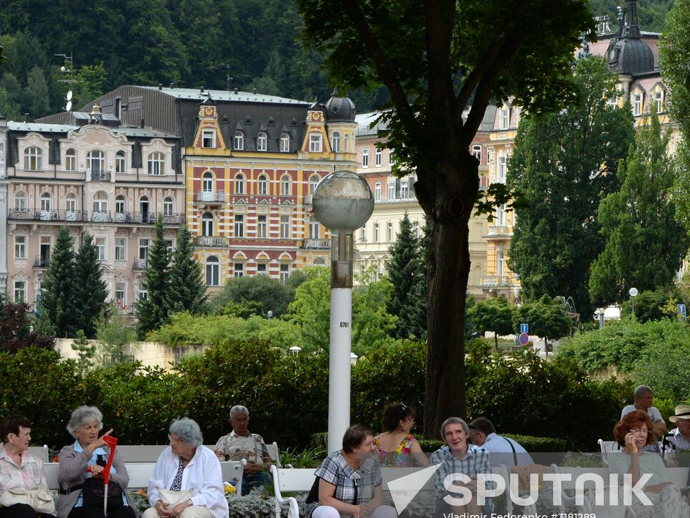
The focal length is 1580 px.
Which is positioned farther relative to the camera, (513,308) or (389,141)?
(513,308)

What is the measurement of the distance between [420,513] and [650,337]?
31.3m

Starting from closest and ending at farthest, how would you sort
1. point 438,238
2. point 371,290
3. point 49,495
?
point 49,495 → point 438,238 → point 371,290

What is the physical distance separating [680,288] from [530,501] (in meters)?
56.6

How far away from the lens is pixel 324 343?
2560 inches

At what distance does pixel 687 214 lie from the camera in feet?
95.6

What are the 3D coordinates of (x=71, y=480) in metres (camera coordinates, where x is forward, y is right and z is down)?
(10.28, -1.78, 1.45)

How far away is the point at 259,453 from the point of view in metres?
12.9

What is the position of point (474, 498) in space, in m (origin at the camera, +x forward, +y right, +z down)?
(10.90, 0.89, 1.65)

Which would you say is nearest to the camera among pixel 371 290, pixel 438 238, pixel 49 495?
pixel 49 495

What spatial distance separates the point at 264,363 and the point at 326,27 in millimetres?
3938

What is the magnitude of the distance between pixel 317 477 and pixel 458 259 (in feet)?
16.2

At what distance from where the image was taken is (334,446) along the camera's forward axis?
12.3 m

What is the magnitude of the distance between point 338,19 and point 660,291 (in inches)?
2228

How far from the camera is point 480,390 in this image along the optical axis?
1792 cm

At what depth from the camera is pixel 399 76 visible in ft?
52.0

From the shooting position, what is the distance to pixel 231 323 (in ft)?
251

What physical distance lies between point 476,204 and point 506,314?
61.0 metres

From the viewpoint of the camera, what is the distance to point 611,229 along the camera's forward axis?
73.2 meters

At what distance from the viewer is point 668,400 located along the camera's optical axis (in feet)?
73.1

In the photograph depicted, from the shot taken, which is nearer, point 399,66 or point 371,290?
point 399,66

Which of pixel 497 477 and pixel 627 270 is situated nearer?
pixel 497 477

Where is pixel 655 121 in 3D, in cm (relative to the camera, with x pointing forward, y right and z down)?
(7452, 1455, -645)
